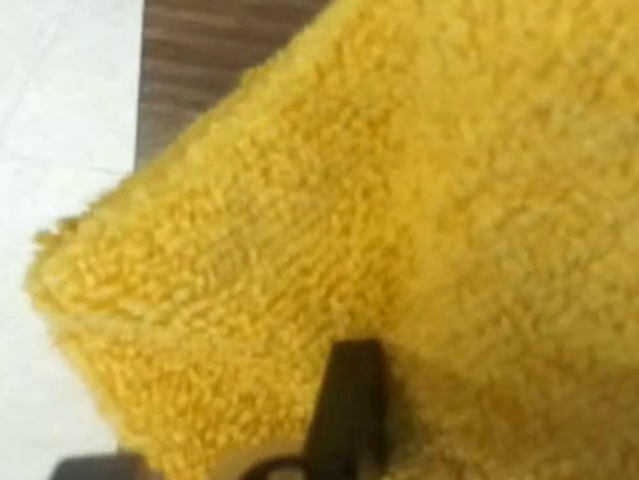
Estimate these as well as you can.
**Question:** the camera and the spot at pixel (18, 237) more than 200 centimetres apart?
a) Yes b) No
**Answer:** b) No

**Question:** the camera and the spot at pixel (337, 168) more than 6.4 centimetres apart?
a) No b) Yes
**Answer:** b) Yes

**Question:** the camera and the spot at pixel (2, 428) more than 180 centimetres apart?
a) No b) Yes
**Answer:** a) No

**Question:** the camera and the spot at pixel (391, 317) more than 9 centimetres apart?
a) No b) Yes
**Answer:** b) Yes

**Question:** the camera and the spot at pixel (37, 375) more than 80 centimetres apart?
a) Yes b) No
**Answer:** a) Yes

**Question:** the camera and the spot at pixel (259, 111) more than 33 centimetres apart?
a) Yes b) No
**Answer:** b) No

